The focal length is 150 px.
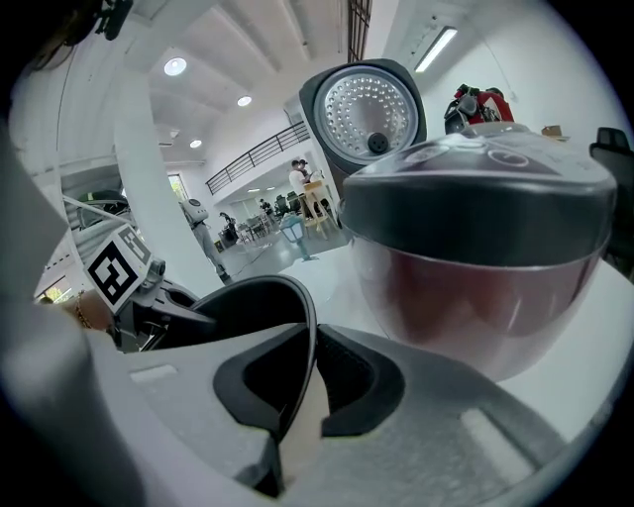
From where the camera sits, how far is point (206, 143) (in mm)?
4813

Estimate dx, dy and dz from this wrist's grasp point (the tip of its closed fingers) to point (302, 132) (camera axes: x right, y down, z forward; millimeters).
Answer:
(-404, -4468, 4658)

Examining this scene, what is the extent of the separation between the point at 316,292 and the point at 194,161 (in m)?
8.25

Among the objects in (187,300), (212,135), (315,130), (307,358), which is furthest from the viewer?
(212,135)

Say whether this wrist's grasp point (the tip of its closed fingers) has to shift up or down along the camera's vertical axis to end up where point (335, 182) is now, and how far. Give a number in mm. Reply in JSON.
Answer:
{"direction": "up", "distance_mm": 1072}

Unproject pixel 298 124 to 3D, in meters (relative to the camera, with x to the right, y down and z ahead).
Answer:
(-0.560, -4.713, 4.636)

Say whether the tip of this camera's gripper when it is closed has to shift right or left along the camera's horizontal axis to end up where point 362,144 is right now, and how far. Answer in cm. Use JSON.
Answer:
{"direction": "right", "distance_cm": 11.6}

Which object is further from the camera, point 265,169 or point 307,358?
point 265,169

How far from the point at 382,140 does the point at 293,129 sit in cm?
628.6

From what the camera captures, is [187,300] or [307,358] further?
[187,300]

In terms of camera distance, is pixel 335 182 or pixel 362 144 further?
pixel 335 182

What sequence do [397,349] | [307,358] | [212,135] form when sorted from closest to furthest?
[397,349] < [307,358] < [212,135]

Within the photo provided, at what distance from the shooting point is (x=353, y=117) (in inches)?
10.23

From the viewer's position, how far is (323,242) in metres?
2.23

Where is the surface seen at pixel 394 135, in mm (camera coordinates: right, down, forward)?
(184, -260, 265)

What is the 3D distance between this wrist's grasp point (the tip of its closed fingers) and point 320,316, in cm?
19.3

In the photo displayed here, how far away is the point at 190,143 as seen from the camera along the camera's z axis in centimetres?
437.6

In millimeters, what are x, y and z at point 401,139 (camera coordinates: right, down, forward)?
(200, -252, 265)

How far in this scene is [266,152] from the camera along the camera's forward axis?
17.014ft

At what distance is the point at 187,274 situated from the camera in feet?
2.58

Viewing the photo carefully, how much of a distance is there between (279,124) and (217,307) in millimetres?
6800

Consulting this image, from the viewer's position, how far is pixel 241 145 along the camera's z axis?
504.5 centimetres

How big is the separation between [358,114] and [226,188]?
740.4 cm

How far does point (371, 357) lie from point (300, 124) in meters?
6.62

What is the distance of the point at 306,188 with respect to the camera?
234.5 centimetres

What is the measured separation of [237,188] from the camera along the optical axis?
19.356ft

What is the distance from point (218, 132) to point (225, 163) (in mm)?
1416
